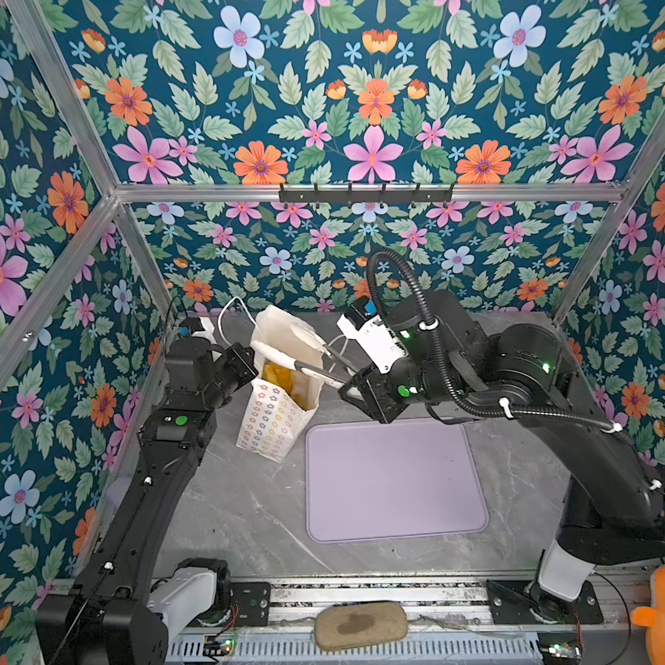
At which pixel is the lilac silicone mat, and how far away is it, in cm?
(390, 478), 90.8 cm
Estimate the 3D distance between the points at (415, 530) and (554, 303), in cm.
82.1
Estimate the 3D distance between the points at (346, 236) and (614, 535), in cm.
85.4
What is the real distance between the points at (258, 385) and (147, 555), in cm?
34.3
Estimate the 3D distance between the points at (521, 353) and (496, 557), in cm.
62.2
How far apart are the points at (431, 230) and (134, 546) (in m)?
0.929
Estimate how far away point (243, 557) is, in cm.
81.8
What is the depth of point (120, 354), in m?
1.032
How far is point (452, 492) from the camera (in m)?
0.900
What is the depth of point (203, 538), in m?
0.843
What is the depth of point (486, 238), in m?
1.068
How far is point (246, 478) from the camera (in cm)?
91.7
